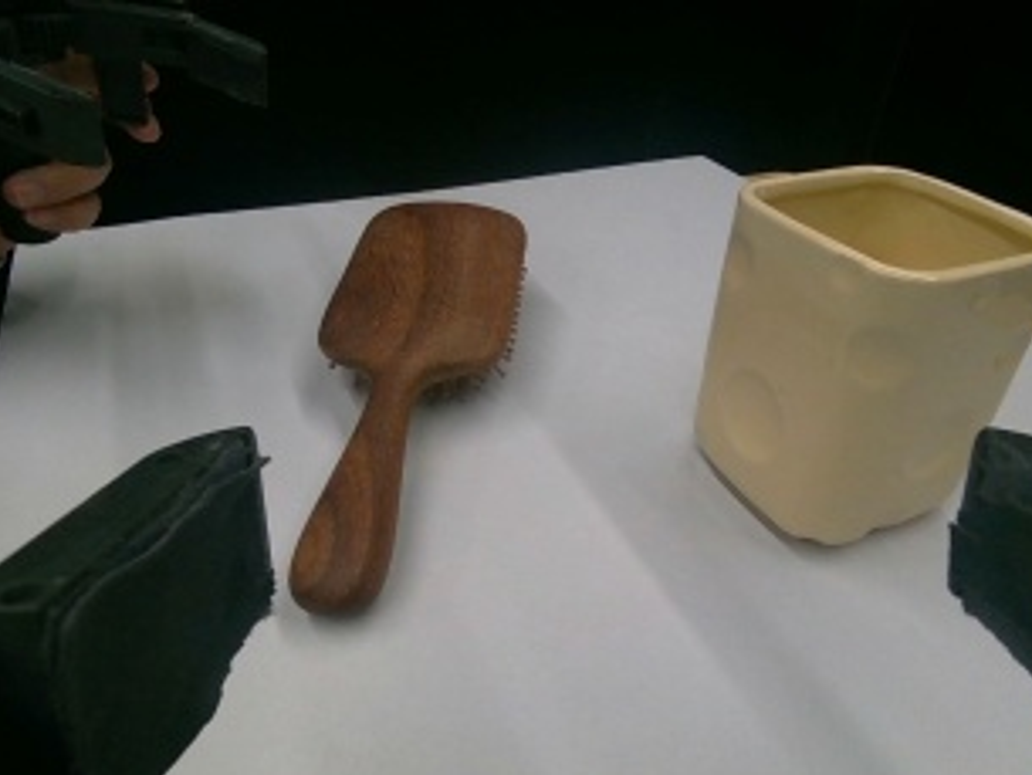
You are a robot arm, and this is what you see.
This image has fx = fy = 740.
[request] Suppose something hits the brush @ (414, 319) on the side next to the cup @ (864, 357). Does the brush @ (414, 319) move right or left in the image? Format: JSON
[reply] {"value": "left"}
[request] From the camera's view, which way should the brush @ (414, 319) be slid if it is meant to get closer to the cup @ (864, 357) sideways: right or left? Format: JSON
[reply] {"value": "right"}
